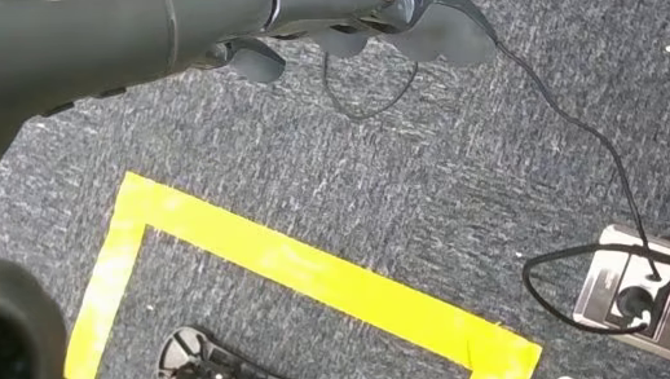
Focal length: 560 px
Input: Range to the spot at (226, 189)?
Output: 27 in
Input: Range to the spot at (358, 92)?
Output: 25 in
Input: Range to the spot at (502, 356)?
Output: 23 in
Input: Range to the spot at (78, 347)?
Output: 29 in
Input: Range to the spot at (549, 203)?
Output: 23 in
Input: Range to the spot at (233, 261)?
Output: 27 in
